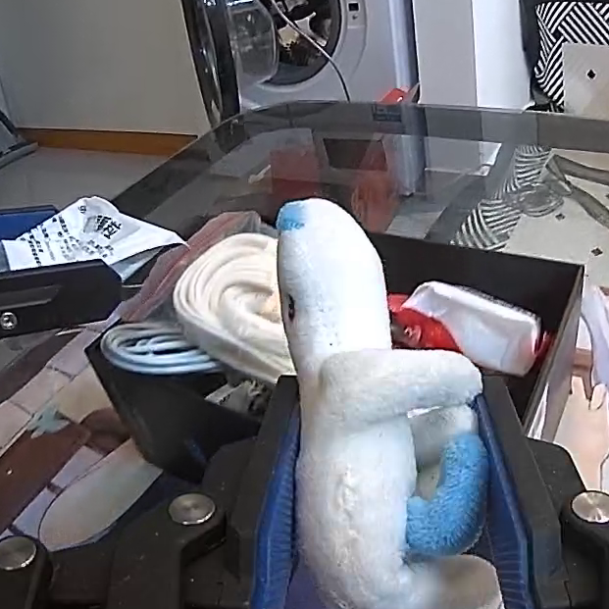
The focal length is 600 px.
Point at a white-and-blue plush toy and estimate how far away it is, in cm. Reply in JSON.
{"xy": [380, 409], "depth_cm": 10.2}
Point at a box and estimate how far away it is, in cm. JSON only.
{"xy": [167, 413], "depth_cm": 21.8}
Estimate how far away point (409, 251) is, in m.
0.27
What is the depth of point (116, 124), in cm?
183.7
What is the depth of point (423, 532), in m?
0.09
